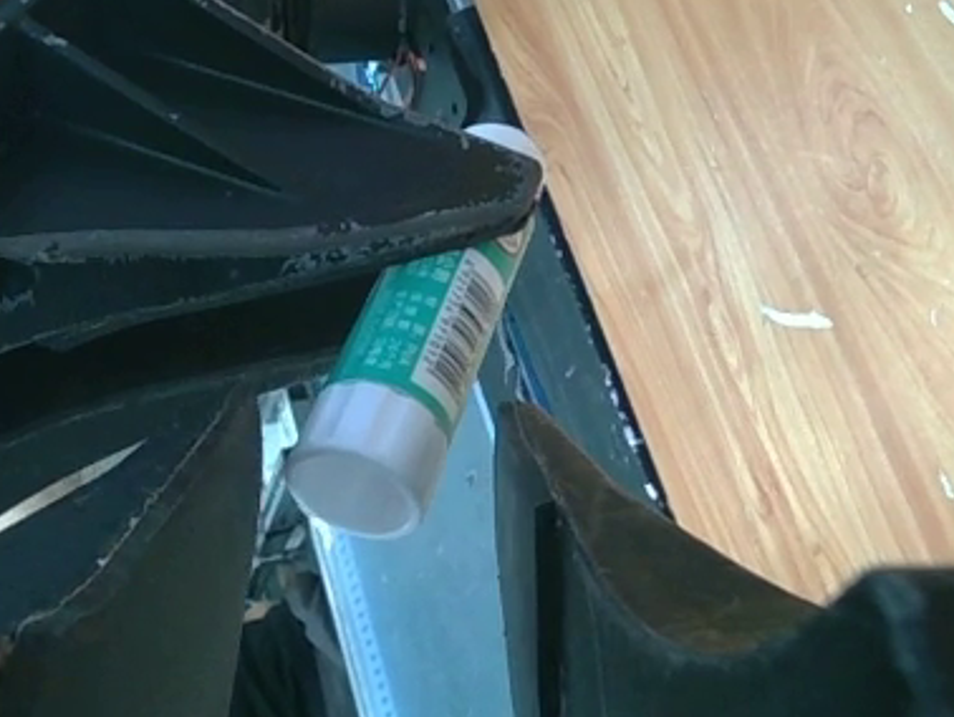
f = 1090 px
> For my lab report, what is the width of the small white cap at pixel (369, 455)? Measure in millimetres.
It measures about 19 millimetres.
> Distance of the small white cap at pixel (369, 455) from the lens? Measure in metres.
I'd say 0.136 metres.
